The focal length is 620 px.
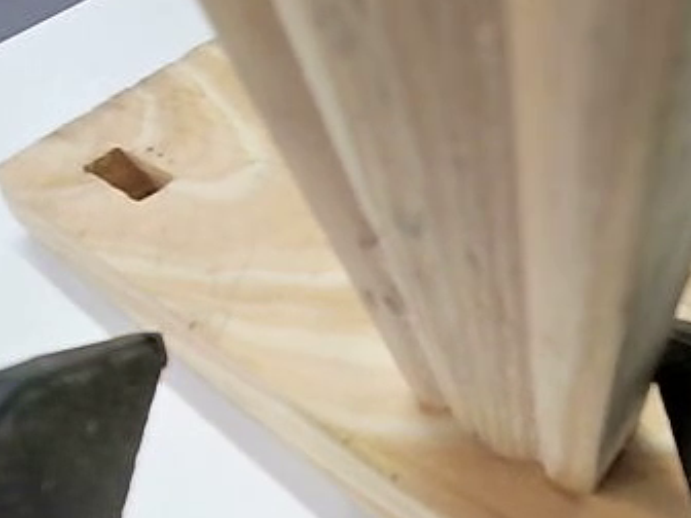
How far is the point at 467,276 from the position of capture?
0.220ft

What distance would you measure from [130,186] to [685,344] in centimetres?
19.1

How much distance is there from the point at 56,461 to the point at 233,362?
69mm

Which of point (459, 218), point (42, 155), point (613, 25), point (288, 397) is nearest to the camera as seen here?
point (613, 25)

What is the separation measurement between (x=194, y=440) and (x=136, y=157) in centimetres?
11.2

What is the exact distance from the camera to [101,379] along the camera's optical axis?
8.1cm

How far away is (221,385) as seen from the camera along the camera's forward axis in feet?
0.51

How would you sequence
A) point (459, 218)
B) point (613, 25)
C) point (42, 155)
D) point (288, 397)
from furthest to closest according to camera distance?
point (42, 155), point (288, 397), point (459, 218), point (613, 25)

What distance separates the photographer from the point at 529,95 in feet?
0.16

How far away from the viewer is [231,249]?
169 millimetres

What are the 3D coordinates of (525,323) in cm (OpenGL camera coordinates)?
(2.0, -0.7, -6.7)

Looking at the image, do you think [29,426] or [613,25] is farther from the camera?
[29,426]

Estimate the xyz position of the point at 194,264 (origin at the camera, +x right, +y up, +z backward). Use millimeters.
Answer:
(-40, -2, -168)

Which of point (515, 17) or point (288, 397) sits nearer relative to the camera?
point (515, 17)

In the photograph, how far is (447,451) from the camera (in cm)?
11.0

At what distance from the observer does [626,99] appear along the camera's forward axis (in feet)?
0.15

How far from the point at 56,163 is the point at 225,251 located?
100 mm

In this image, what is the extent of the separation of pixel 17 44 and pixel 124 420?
0.40m

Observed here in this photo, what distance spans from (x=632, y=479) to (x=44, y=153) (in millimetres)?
226

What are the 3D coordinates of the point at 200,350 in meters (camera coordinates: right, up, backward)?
(-0.035, -0.023, -0.152)

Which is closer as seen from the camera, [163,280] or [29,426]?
[29,426]

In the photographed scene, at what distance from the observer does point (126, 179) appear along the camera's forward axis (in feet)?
0.73

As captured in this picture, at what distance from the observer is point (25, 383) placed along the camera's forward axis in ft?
0.23
